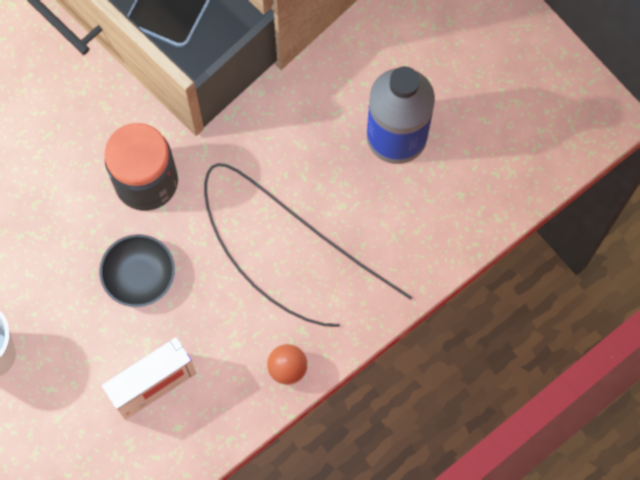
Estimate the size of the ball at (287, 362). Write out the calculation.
Real size ≈ 4.1 cm
Edges: (287, 344), (287, 384)
Apparent size = 384 - 344 = 40 px
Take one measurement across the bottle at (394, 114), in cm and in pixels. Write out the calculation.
Real size ≈ 6.6 cm
Edges: (368, 112), (431, 117)
Apparent size = sqrt((431 - 368)^2 + (117 - 112)^2) = 63 px
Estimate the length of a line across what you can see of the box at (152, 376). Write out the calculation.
Real size ≈ 8.9 cm
Edges: (113, 403), (187, 354)
Apparent size = sqrt((187 - 113)^2 + (403 - 354)^2) = 89 px
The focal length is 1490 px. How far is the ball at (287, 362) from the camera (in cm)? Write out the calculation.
Distance = focal length * real size / apparent size = 1490 * 4.1 / 40 = 152.7 cm
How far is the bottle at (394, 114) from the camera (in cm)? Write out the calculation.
Distance = focal length * real size / apparent size = 1490 * 6.6 / 63 = 156.1 cm
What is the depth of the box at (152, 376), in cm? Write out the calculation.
Distance = focal length * real size / apparent size = 1490 * 8.9 / 89 = 149.0 cm
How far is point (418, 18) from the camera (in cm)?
169.6
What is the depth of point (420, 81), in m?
1.533
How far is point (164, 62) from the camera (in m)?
1.526
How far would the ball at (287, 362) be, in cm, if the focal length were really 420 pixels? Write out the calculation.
Distance = focal length * real size / apparent size = 420 * 4.1 / 40 = 43.0 cm
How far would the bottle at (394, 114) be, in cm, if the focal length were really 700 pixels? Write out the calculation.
Distance = focal length * real size / apparent size = 700 * 6.6 / 63 = 73.3 cm
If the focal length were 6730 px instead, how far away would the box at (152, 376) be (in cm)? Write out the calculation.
Distance = focal length * real size / apparent size = 6730 * 8.9 / 89 = 673.0 cm
